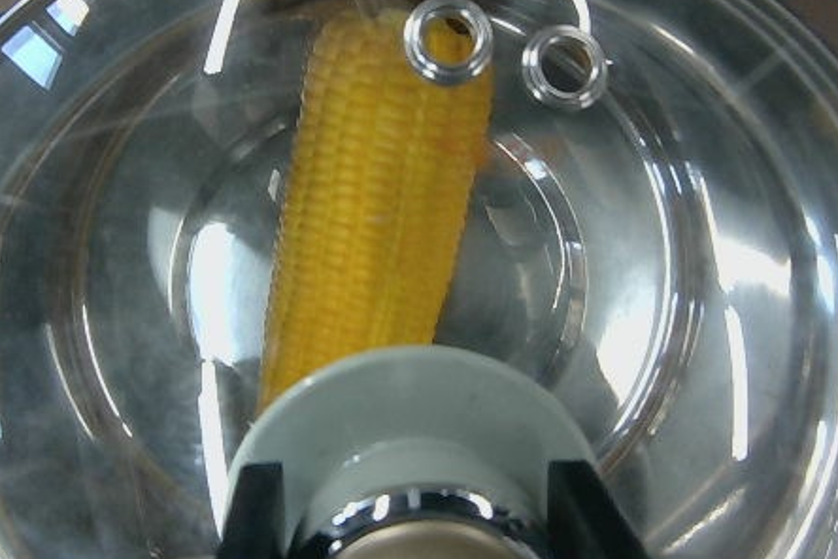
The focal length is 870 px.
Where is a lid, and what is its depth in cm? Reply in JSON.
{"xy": [644, 201], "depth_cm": 26.2}
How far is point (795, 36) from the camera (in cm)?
17.6
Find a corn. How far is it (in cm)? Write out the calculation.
Pixel: (389, 140)
Edges: (283, 201), (462, 232)
Span in pixels = sqrt((462 - 283)^2 + (232 - 201)^2) = 182 px
Actual span ≈ 4.9 cm
Depth = focal length * actual span / span in pixels = 870 * 4.9 / 182 = 23.4 cm
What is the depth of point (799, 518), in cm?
21.4
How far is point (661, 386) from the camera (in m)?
0.268
